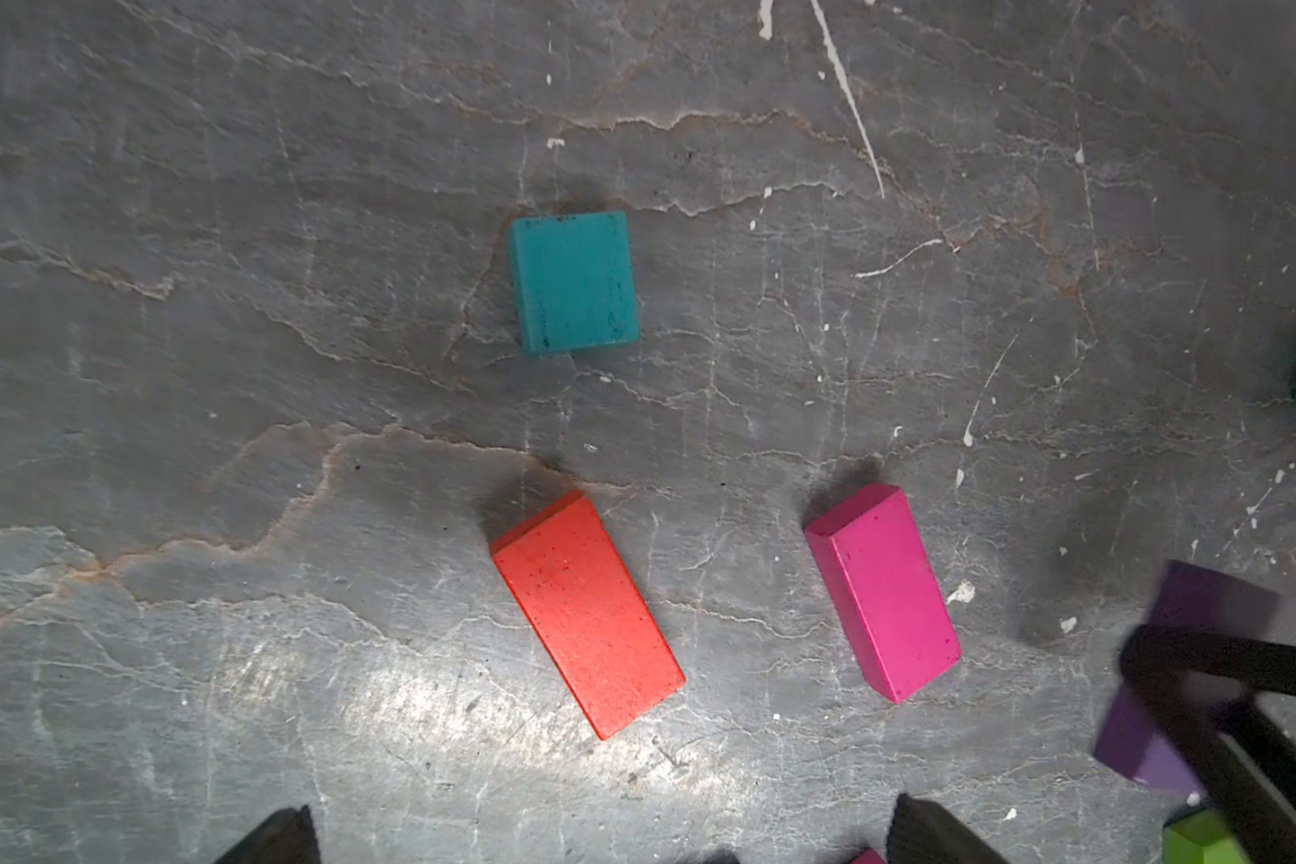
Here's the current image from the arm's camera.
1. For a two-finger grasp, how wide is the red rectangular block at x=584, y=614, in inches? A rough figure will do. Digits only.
1
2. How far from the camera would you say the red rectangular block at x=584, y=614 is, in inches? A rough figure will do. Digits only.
6
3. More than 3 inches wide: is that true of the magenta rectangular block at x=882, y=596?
no
